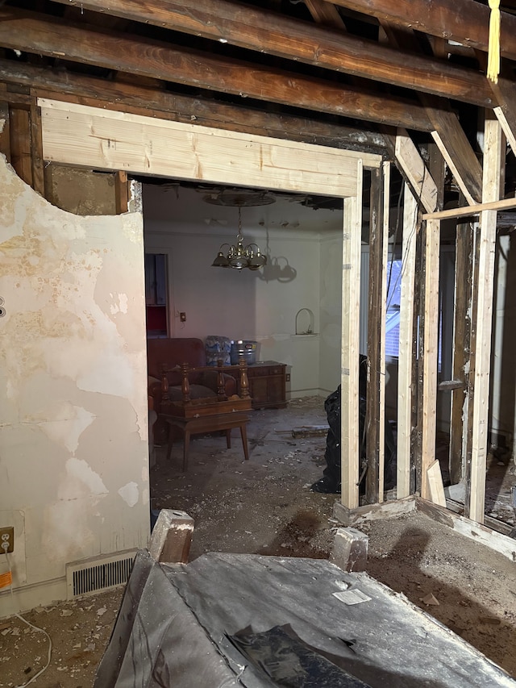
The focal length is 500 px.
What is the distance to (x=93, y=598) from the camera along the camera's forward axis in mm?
2656

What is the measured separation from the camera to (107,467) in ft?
8.84

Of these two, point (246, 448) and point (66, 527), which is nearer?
point (66, 527)

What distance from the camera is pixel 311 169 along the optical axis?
10.4 ft

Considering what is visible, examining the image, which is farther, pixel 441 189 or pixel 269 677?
pixel 441 189

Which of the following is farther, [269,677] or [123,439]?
[123,439]

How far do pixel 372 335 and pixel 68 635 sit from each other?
2.50m

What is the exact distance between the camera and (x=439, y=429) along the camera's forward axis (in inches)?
229

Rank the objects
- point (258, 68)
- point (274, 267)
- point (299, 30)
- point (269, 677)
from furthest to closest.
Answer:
point (274, 267), point (258, 68), point (299, 30), point (269, 677)

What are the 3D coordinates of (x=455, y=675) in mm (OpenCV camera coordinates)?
(504, 847, 1279)

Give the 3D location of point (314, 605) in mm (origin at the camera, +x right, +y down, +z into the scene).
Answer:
(176, 819, 1569)

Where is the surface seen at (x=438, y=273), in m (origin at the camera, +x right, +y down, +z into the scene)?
(1.27, -0.50, 3.53)

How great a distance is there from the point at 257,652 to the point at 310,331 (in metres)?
7.13

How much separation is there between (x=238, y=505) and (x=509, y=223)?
119 inches

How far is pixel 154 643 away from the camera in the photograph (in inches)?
53.6

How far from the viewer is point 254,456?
509 cm

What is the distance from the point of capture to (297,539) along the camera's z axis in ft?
11.0

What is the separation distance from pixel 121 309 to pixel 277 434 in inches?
143

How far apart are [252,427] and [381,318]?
3210 mm

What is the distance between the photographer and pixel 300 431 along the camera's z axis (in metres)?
5.86

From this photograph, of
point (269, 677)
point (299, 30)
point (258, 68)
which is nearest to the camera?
point (269, 677)

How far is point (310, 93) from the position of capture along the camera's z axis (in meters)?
2.49

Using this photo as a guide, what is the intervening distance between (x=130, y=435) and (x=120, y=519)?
458mm
